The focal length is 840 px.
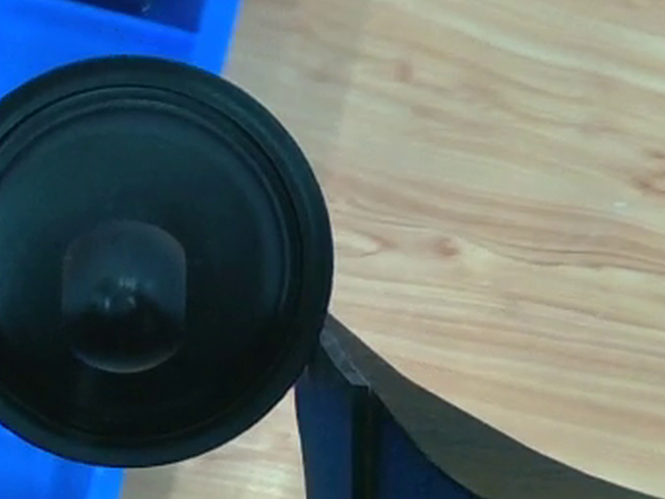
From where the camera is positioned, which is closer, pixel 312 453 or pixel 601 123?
pixel 312 453

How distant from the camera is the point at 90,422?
0.121 m

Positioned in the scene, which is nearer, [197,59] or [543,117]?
[197,59]

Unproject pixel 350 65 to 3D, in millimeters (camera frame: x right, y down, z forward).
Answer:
(7, -83, 385)

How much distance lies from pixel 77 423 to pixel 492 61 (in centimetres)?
31.8

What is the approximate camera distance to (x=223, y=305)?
4.76 inches

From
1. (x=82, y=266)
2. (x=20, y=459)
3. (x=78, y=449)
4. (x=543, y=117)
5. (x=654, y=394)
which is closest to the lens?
(x=82, y=266)

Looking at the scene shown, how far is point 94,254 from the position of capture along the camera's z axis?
0.102 metres

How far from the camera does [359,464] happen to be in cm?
9.6

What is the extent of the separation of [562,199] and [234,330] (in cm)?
31.7

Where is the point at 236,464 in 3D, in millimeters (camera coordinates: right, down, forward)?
(-46, 101, 397)

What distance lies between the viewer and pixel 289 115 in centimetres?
38.1

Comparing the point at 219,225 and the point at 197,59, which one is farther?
the point at 197,59

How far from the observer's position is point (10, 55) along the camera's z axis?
0.345m

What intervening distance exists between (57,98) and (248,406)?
54mm

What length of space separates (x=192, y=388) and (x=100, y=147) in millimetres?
38

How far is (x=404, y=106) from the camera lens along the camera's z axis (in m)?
0.392

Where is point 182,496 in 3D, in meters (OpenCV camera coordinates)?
(-0.071, 0.116, 0.393)

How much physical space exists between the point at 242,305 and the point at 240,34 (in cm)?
27.2

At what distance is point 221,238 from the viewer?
0.392ft

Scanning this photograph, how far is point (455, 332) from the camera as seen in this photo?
1.350 ft

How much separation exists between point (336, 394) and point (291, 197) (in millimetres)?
31

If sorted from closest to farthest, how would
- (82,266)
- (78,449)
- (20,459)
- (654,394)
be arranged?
(82,266)
(78,449)
(20,459)
(654,394)
